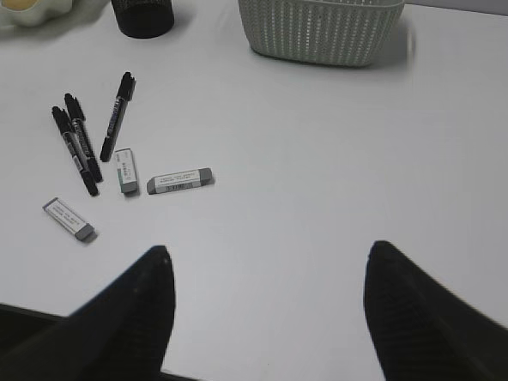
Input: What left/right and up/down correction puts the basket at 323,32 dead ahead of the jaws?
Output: right by 68 mm, up by 36 mm
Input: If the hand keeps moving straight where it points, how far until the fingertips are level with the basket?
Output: 427 mm
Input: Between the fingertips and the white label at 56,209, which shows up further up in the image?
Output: the white label at 56,209
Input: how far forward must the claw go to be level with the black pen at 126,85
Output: 403 mm
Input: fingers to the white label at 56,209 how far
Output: 328 mm
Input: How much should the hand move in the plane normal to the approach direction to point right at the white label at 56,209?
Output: left by 191 mm, down by 101 mm
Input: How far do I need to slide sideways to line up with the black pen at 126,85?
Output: left by 162 mm
